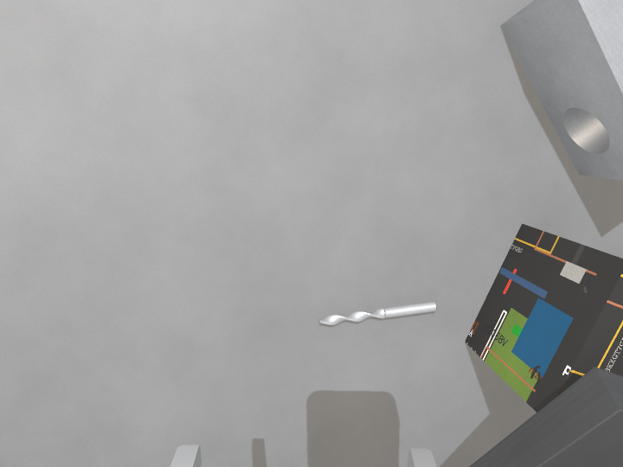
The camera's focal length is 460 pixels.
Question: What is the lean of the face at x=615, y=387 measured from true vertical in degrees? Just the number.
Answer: 24

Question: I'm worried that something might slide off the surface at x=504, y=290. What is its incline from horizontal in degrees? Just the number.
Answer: 90

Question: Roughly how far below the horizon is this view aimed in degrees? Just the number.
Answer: 75

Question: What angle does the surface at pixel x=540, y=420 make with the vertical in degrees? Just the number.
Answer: 0

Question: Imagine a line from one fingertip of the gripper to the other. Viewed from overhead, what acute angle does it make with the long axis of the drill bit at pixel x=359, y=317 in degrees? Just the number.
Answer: 6

